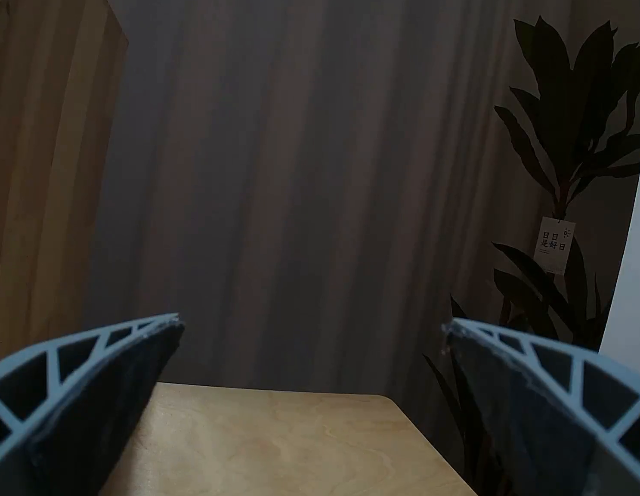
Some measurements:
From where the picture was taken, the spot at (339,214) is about 46.5 inches away.
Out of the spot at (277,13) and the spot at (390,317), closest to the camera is the spot at (277,13).
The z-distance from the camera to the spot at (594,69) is 37.6 inches.
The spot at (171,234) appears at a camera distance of 42.2 inches.
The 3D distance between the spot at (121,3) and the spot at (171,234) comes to 23.7 inches.
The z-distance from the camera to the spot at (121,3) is 36.9 inches.
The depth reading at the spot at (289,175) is 44.2 inches.
